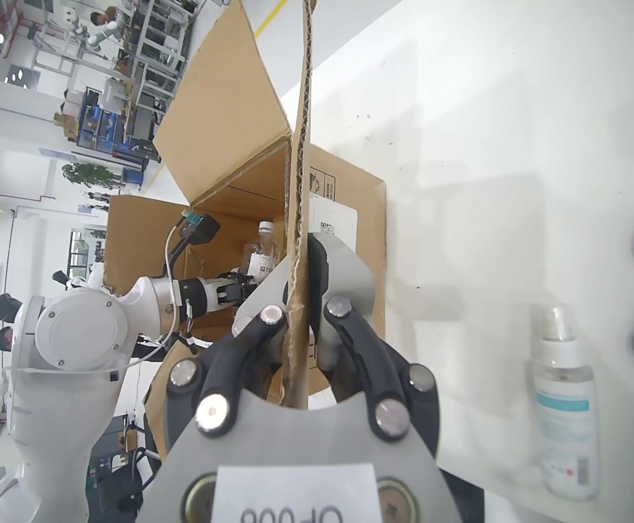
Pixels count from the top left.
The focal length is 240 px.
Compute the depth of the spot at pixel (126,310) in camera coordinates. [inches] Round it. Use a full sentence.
The estimated depth of the spot at pixel (126,310) from the camera is 10 in.
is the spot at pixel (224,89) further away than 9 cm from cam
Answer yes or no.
Yes.
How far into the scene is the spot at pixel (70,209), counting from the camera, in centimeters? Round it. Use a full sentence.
The estimated depth of the spot at pixel (70,209) from the camera is 478 cm.
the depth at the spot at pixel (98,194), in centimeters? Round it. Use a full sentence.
Seen from the camera, the spot at pixel (98,194) lies at a depth of 509 cm.
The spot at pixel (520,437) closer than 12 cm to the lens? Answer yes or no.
No.
